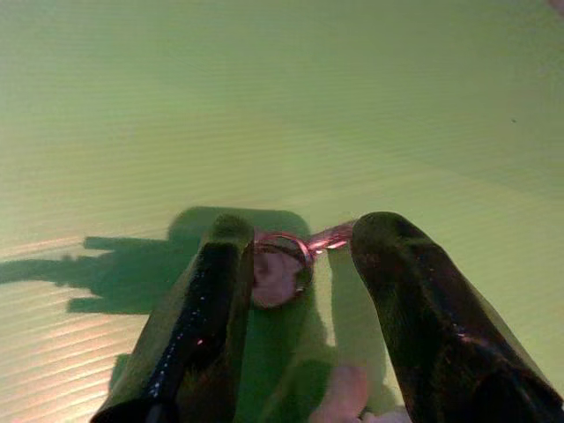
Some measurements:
How far apart, point to point, are the point at [300, 376] and the point at [323, 366]? Give it in centimeters. Just the number.
0.8
How far apart, point to point, are the point at [310, 107] and the point at [297, 226]? Give it in centimeters. Just the number.
5.7
How far apart, point to point, are the point at [56, 300] and the point at [222, 178]? Give it in centimeters. Just the number.
6.1
The point at [307, 344] is how far from the camera? Give it in centimeters. Just the number.
11.1
